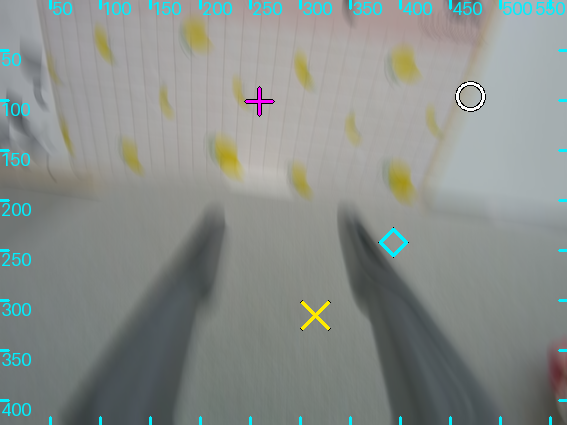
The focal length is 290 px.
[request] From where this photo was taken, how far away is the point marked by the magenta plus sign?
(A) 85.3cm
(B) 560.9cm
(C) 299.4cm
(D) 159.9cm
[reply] (A)
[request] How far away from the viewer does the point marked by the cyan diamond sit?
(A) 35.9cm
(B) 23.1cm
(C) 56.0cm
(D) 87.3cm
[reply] (A)
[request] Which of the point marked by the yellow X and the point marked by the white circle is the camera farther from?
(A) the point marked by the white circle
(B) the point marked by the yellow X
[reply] (A)
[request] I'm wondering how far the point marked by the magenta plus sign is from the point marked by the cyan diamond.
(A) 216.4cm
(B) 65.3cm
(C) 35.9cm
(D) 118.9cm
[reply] (B)
